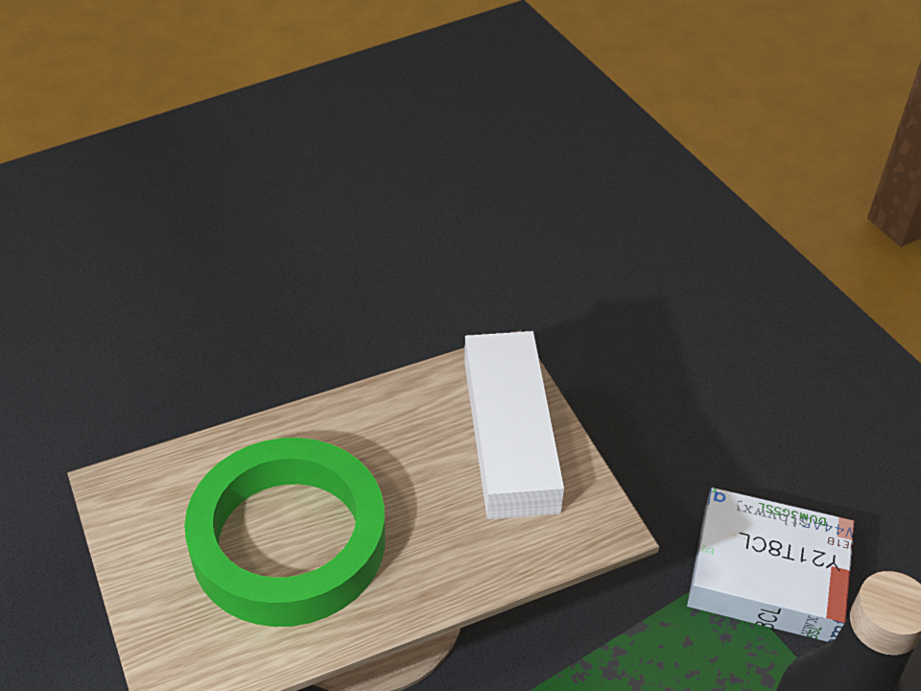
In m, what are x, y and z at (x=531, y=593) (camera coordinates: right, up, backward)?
(0.038, -0.131, -0.668)

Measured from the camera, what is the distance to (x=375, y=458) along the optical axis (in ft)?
2.381

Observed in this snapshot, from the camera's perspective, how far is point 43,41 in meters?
2.801

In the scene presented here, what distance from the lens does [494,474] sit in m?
0.690

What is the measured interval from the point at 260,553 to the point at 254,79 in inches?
85.74

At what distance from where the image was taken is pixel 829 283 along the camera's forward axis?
981 mm

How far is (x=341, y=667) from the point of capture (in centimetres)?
63.7

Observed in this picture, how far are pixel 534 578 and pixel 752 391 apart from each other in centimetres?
30.2

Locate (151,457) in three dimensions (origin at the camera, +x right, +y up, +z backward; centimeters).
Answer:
(-17.8, -6.4, -72.3)

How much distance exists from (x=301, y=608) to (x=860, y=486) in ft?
1.347

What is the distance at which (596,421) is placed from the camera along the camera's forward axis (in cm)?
88.4

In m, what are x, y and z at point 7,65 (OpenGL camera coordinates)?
(-0.986, 0.608, -2.738)

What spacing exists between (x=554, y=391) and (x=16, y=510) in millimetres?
363

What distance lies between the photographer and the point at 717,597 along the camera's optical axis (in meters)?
0.768

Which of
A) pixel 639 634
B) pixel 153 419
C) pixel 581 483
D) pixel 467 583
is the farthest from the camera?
pixel 153 419

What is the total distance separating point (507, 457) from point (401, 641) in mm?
118

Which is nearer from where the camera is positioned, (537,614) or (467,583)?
(467,583)

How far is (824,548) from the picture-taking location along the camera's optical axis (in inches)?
30.87

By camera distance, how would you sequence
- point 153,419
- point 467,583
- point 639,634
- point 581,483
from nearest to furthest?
point 467,583 → point 581,483 → point 639,634 → point 153,419

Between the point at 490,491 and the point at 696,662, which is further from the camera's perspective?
the point at 696,662

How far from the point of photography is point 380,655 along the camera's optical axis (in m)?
0.645

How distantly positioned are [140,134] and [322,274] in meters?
0.241
